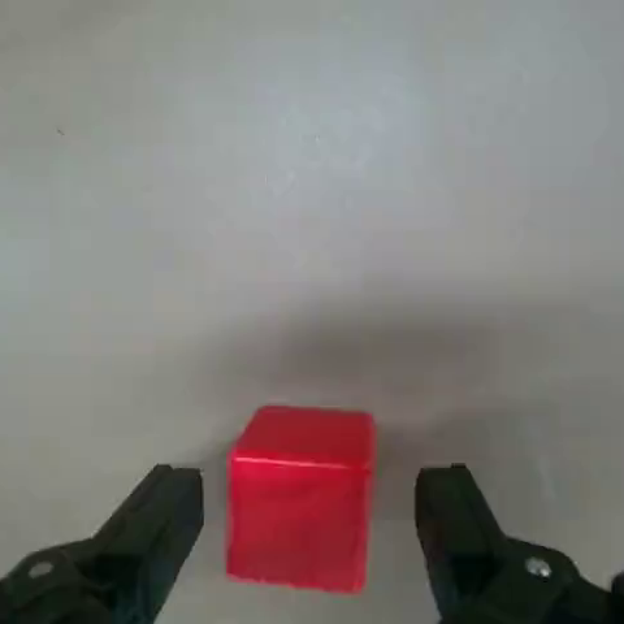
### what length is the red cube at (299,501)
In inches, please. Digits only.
2.6

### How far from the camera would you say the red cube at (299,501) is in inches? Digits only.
6.3

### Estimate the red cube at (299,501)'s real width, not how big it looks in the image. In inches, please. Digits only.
1.8

